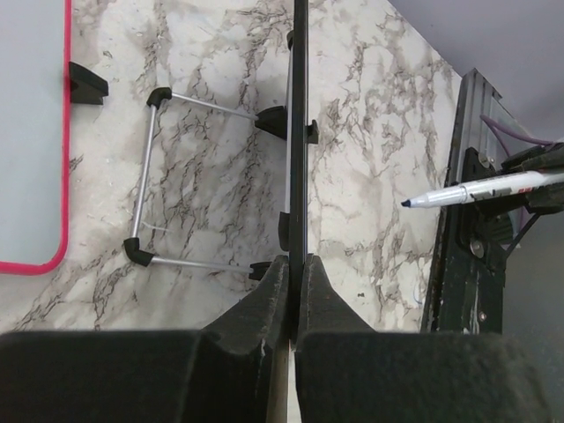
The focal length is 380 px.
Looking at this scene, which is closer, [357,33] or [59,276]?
[59,276]

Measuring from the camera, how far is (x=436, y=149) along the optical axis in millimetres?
565

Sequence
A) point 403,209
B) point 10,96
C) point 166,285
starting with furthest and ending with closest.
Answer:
point 403,209 → point 166,285 → point 10,96

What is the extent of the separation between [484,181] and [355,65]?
395 mm

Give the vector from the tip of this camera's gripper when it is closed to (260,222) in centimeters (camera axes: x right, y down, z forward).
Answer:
(-2.6, -1.0, 21.5)

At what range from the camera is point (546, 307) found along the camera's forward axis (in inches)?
22.59

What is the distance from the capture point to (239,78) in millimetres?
411

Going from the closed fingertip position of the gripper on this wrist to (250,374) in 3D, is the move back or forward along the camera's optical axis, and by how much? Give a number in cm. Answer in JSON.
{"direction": "back", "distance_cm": 10.1}

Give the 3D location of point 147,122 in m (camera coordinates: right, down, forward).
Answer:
(-0.115, -0.076, 0.341)

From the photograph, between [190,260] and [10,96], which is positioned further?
[190,260]

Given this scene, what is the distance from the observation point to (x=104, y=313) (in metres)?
0.28

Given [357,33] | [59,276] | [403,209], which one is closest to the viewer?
[59,276]

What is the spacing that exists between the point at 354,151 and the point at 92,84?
0.944 feet

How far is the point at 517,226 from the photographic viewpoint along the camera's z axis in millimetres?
610

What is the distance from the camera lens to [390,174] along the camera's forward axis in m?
0.49

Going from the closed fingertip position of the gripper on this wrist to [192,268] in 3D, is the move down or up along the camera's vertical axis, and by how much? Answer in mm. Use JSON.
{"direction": "down", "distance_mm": 26}

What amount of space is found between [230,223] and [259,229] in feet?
0.10

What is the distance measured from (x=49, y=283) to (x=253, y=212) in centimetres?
16.7

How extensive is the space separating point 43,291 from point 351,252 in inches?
10.74

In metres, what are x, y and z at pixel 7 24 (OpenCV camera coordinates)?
(-0.164, -0.113, 0.246)

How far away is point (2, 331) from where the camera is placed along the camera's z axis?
0.806 ft

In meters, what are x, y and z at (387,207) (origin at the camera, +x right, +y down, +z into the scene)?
(0.131, -0.005, 0.464)

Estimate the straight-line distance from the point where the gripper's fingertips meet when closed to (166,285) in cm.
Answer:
18.4

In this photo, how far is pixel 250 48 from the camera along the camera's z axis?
1.425 ft

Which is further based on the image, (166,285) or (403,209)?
(403,209)

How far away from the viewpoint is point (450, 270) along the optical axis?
48.1cm

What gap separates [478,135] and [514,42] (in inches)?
7.31
